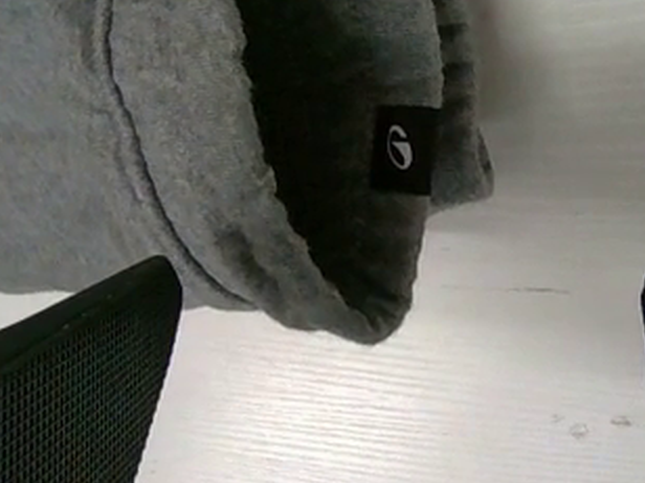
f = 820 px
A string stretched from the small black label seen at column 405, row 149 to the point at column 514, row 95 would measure 2.9 centimeters.
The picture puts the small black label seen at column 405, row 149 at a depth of 16.8 centimeters.
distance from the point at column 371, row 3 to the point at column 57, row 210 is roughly 12.2 centimeters
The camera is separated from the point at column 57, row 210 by 24.2 centimeters.
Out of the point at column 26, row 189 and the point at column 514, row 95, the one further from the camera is the point at column 26, row 189.
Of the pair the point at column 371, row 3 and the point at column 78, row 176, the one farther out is the point at column 78, row 176.
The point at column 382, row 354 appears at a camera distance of 25.7 centimeters.
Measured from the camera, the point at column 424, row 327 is 23.9 centimeters away.
